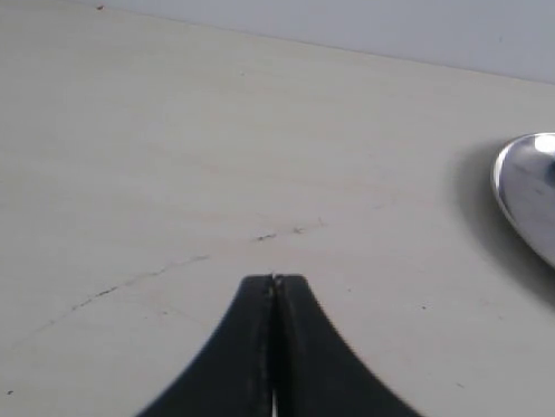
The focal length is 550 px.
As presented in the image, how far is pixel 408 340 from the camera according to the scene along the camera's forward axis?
339mm

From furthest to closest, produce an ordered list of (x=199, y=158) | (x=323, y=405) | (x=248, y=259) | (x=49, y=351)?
(x=199, y=158) > (x=248, y=259) > (x=49, y=351) > (x=323, y=405)

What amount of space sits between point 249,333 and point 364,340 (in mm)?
256

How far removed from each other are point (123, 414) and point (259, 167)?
0.754 ft

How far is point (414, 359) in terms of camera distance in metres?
0.329

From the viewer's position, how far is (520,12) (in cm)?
61.5

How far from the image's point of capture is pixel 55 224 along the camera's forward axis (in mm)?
370

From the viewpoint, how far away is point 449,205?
45.1 centimetres

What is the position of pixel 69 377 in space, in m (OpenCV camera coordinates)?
(-0.106, 0.086, 0.290)

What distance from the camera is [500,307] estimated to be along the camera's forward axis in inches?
14.62

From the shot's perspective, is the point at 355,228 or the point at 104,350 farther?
the point at 355,228

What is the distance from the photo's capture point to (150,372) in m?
0.298

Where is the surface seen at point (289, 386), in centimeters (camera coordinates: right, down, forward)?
(0.2, 2.6, 8.5)

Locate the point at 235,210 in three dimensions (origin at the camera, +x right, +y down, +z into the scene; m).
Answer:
(-0.031, 0.002, 0.407)

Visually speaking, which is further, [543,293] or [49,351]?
[543,293]

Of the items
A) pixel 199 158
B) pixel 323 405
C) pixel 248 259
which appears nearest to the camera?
pixel 323 405

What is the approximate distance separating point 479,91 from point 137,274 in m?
0.461

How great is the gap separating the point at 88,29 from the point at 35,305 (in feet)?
1.303

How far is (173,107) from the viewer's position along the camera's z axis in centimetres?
50.7

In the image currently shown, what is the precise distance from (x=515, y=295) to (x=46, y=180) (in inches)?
13.38

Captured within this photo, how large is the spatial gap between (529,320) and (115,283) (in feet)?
0.866

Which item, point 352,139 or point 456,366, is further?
point 352,139

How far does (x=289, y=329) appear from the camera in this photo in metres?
0.094
